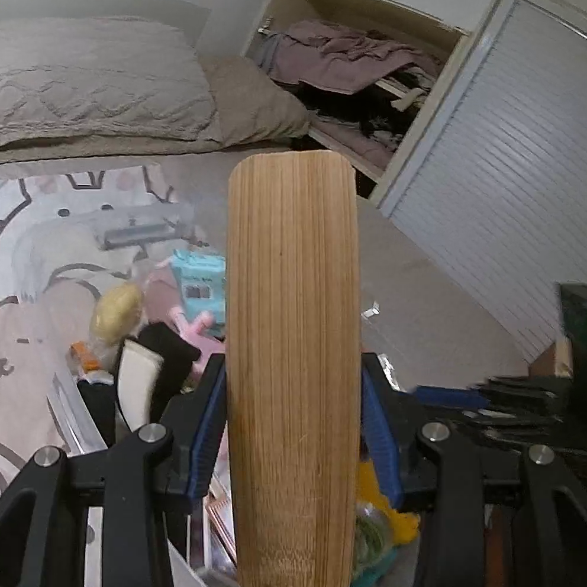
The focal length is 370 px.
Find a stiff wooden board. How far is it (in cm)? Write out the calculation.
Position in the image: (294, 339)
Opposite edges: (226, 383), (360, 383)
Size in the image = 360 - 226 = 134 px
True size: about 3.9 cm
Depth = focal length * true size / size in the image = 370 * 3.9 / 134 = 10.8 cm
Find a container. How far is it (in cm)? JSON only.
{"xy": [81, 416], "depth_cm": 15.9}
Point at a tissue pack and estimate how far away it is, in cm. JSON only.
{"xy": [199, 283], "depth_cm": 33.4}
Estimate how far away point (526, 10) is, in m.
0.617
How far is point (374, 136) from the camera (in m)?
1.164
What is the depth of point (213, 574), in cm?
14.6
